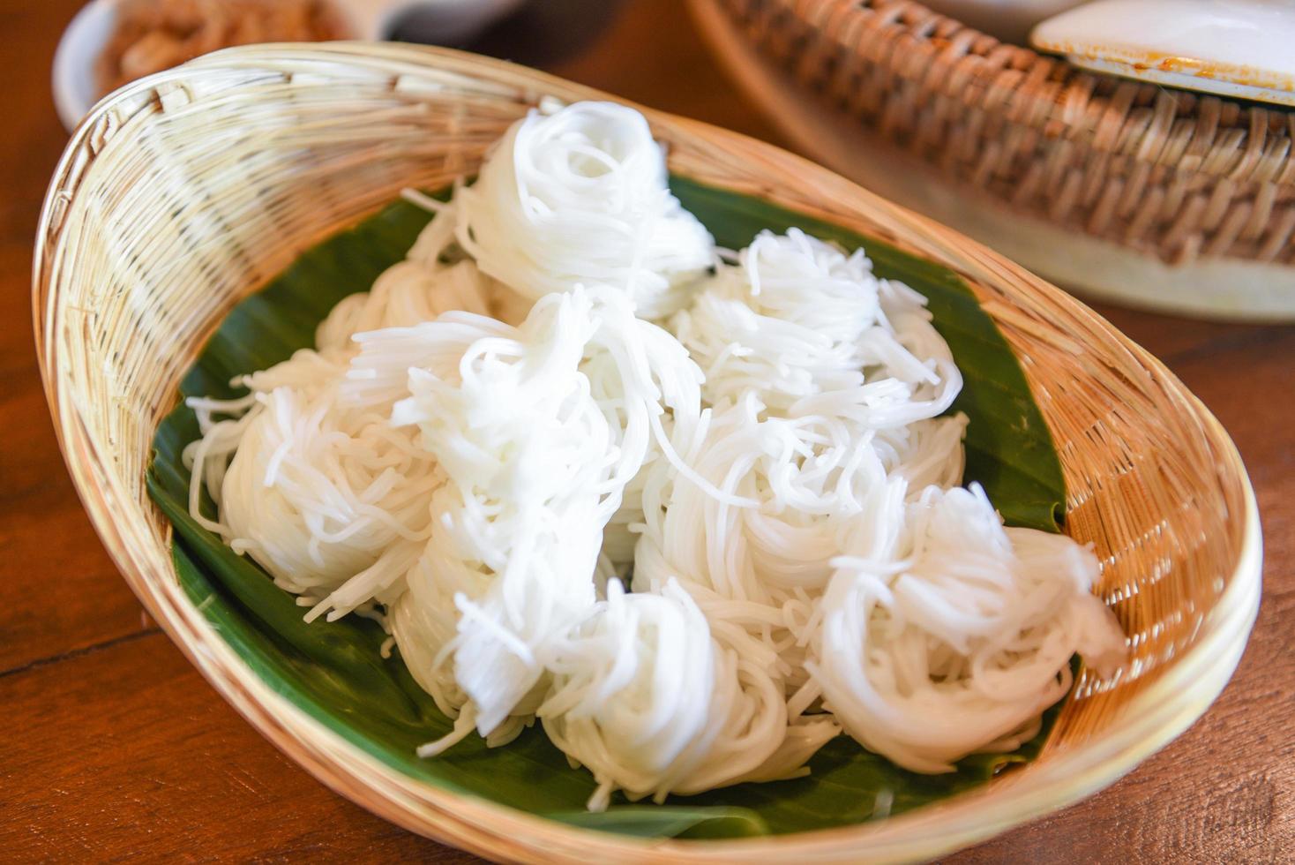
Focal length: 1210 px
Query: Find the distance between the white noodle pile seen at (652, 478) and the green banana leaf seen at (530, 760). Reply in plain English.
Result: Around 0.062 meters, point to point.
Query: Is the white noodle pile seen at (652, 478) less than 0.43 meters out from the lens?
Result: Yes
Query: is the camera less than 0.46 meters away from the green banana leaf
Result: Yes
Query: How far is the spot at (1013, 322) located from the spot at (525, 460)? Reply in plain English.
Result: Roughly 0.113 meters in a straight line.
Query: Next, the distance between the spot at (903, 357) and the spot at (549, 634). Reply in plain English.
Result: Somewhere around 0.098 meters.
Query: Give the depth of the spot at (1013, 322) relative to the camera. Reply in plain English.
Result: I'd say 0.264 meters.
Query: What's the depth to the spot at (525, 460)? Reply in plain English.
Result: It's about 0.227 meters away.
